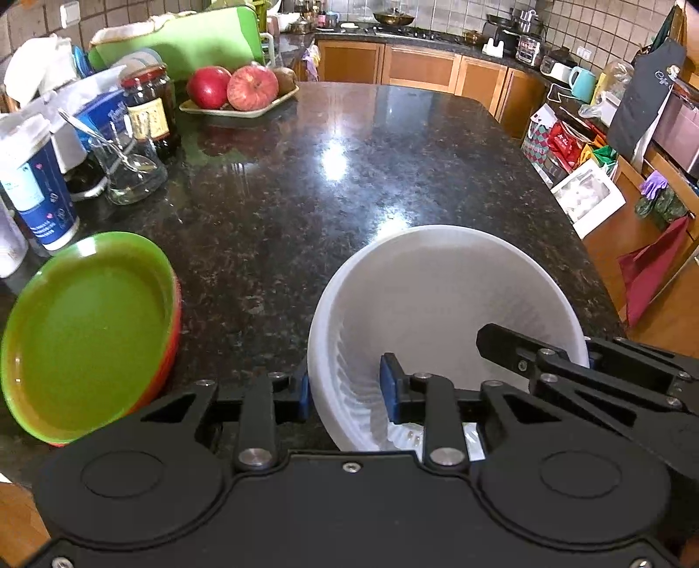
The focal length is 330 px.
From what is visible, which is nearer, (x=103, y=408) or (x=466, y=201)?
(x=103, y=408)

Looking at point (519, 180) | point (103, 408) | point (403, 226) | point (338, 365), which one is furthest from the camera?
point (519, 180)

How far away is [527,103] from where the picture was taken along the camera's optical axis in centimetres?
215.9

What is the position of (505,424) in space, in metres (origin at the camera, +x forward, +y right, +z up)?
(0.067, 0.037, -0.034)

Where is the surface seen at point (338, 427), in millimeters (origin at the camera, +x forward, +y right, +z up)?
(103, -5, -48)

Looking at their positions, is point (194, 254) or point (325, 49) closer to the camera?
point (194, 254)

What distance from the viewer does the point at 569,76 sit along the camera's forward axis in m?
1.488

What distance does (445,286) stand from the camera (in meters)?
0.166

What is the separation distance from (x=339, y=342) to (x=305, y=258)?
6.10 inches

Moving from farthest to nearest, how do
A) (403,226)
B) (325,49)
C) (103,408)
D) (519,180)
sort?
(325,49)
(519,180)
(403,226)
(103,408)

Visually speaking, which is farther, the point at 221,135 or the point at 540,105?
the point at 540,105

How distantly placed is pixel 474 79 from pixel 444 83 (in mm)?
251

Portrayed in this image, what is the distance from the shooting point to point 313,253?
0.902 ft

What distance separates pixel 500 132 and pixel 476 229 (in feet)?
0.997

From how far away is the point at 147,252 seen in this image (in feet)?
0.754

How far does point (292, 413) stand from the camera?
0.096m

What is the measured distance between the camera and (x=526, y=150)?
2.205 metres

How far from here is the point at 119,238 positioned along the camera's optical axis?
0.760 ft

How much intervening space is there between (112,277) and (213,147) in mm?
241

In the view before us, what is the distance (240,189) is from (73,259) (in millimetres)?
194

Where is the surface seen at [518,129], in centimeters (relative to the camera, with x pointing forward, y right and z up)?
(238.8, 148.0, 138.5)

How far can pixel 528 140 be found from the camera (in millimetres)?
2135

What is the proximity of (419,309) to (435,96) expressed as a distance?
0.575 metres
